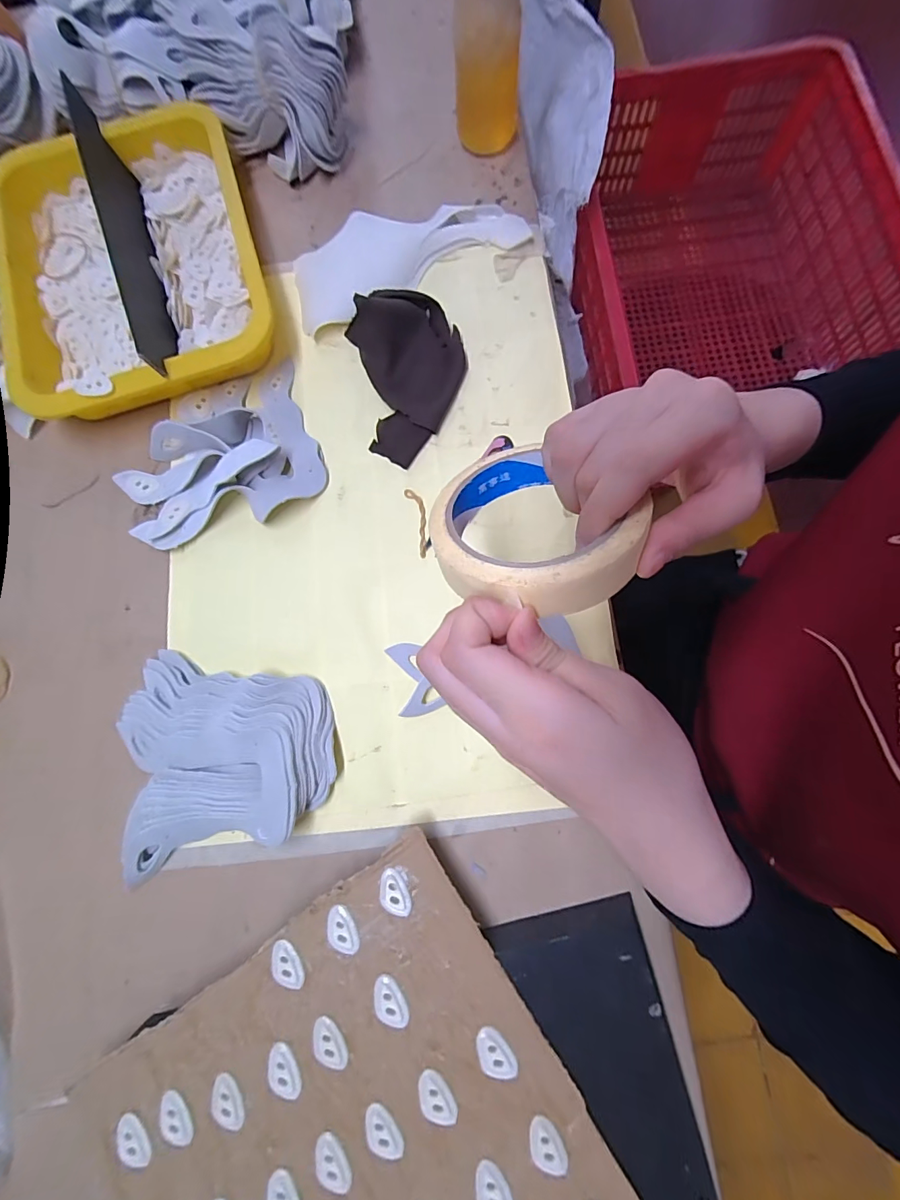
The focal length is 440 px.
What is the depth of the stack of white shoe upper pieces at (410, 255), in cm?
37.1
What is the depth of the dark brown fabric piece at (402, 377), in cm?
33.6
